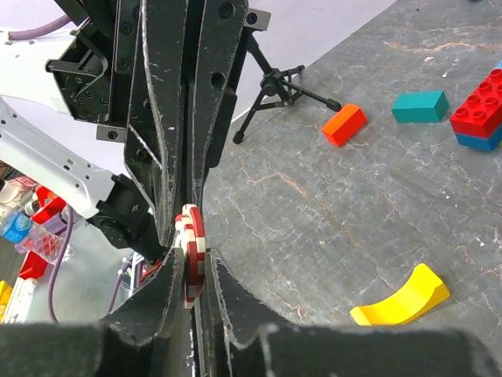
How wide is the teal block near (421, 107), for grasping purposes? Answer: 0.033 m
